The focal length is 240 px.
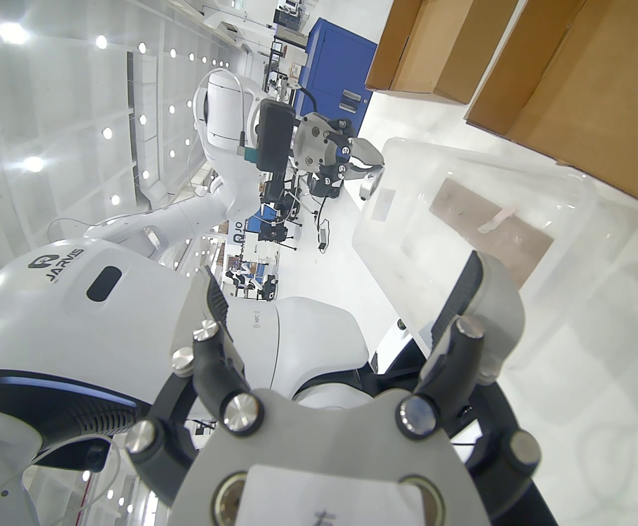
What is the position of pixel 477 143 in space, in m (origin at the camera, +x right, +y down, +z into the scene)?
(0.212, -0.152, 0.339)

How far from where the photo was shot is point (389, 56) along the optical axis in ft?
1.83

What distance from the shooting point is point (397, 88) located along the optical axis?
0.56 meters

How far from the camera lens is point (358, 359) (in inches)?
18.47

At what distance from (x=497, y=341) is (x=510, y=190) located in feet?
0.92

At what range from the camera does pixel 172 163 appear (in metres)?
5.46

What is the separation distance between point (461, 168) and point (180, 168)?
6700 millimetres

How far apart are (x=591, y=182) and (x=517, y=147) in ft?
0.31

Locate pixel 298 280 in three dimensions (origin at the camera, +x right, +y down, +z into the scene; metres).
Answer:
(-0.417, 0.450, 3.536)

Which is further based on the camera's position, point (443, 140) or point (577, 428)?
point (443, 140)

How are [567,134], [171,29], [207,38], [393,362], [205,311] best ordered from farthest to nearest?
[207,38]
[171,29]
[393,362]
[567,134]
[205,311]

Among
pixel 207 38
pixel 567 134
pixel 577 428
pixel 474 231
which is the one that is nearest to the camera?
pixel 577 428

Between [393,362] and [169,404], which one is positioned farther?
[393,362]

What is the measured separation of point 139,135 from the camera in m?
4.29

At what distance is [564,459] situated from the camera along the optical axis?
7.54 inches

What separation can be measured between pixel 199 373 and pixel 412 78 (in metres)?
0.63

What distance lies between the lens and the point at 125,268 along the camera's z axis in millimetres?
351

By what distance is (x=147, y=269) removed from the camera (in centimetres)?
38.1

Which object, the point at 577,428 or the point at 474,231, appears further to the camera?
the point at 474,231

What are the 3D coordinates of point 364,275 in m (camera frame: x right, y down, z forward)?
(0.311, 0.212, 1.998)

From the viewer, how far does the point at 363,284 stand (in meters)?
1.98

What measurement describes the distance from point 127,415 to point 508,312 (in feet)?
1.46
